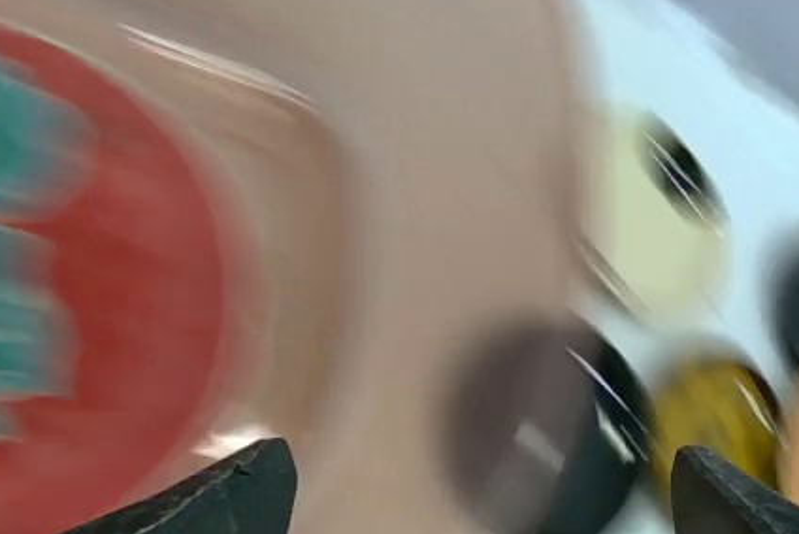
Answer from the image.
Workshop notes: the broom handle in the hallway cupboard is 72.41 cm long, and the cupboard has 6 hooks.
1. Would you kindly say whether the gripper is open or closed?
Open
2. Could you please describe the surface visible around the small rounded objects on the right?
A pale, bluish-white surface
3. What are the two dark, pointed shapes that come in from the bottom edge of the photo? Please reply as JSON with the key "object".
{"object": "gripper fingers"}
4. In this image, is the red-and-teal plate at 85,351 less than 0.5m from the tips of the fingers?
Yes
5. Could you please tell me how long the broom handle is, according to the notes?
The broom handle is 72.41 cm long.
